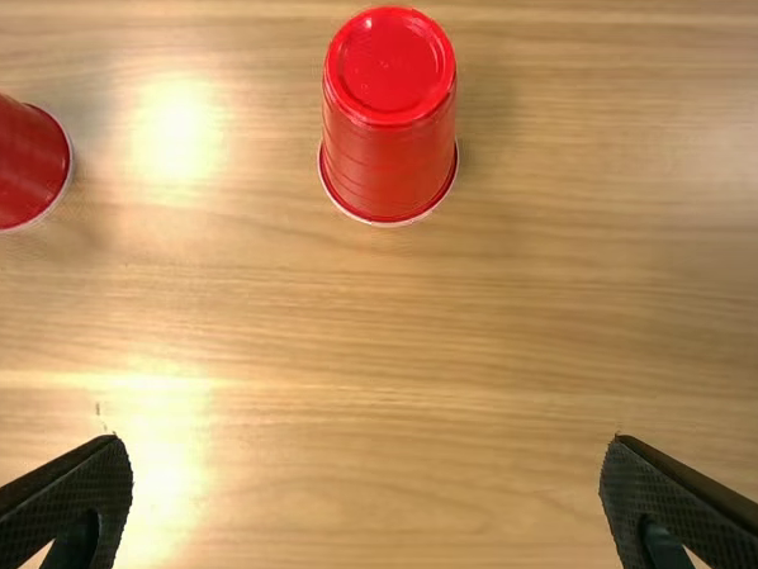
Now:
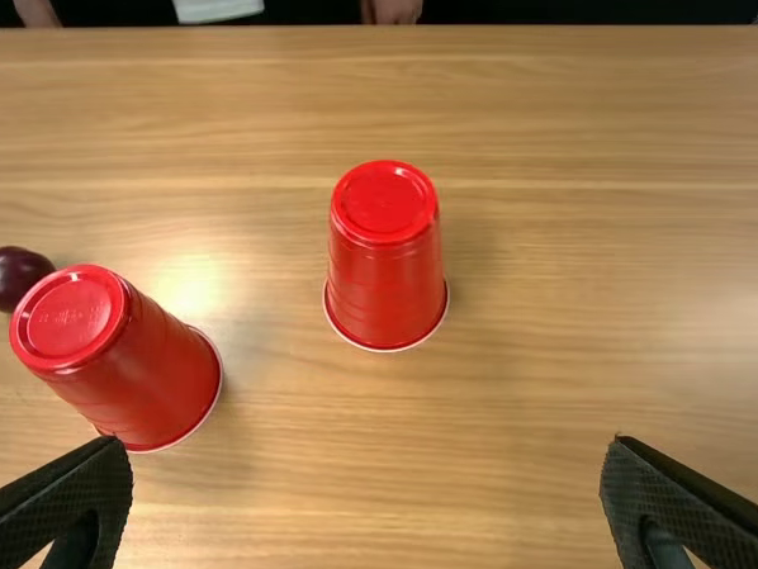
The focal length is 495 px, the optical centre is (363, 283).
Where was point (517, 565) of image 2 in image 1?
[505, 433]
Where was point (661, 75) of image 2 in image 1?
out of view
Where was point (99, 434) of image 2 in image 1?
[94, 310]
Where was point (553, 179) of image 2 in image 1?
[595, 9]
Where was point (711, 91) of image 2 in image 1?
out of view
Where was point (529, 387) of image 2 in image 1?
[535, 265]
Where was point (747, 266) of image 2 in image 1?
out of view
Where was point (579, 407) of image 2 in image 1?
[585, 287]
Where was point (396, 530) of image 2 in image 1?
[393, 402]
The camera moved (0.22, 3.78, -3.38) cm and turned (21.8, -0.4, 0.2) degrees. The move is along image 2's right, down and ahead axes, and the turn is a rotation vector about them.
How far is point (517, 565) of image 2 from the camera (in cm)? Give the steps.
Same point in image 1: (505, 433)
Lens distortion: small
Without the rotation = (505, 433) rotated by (-21.8, 0.4, -0.2) degrees = (542, 679)
Disparity in y = 679 - 565 = 114 px
Pixels from centre = 679 - 283 = 396 px
Depth = (focal length * move down - pixels from centre * move ahead) / disparity = (495 * 3.78 - 396 * (-3.38)) / 114 = (1871.1 - (-1338.48)) / 114 = 3209.58 / 114 = 28.2 cm
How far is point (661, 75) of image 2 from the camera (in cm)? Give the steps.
Same point in image 1: out of view, so can't triangulate
Depth ~ 49.2 cm
